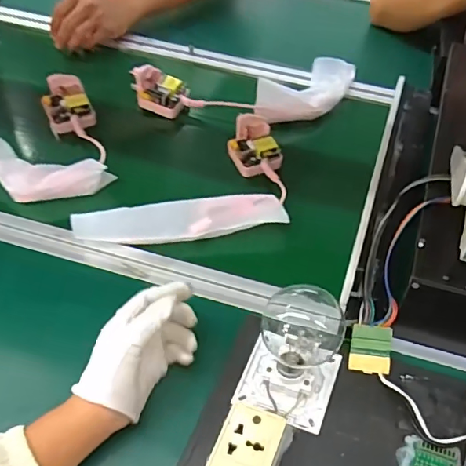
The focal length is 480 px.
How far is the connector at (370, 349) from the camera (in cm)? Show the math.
Opposite edges: (370, 325), (370, 374)
Physical size ≈ 5.0 cm
Apparent size = 374 - 325 = 49 px
Depth = focal length × physical size / apparent size = 480 × 5.0 / 49 = 49.0 cm
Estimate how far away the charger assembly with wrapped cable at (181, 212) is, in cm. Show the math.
Opposite edges: (69, 222), (282, 182)
Physical size ≈ 27.8 cm
Apparent size = √((282 - 69)² + (222 - 182)²) = 217 px
Depth = focal length × physical size / apparent size = 480 × 27.8 / 217 = 61.5 cm
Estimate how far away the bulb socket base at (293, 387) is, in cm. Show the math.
Opposite edges: (245, 366), (331, 395)
Physical size ≈ 8.7 cm
Apparent size = √((331 - 245)² + (395 - 366)²) = 91 px
Depth = focal length × physical size / apparent size = 480 × 8.7 / 91 = 45.9 cm
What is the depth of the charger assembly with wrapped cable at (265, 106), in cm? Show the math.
Opposite edges: (131, 85), (354, 77)
Physical size ≈ 34.1 cm
Apparent size = √((354 - 131)² + (85 - 77)²) = 223 px
Depth = focal length × physical size / apparent size = 480 × 34.1 / 223 = 73.4 cm
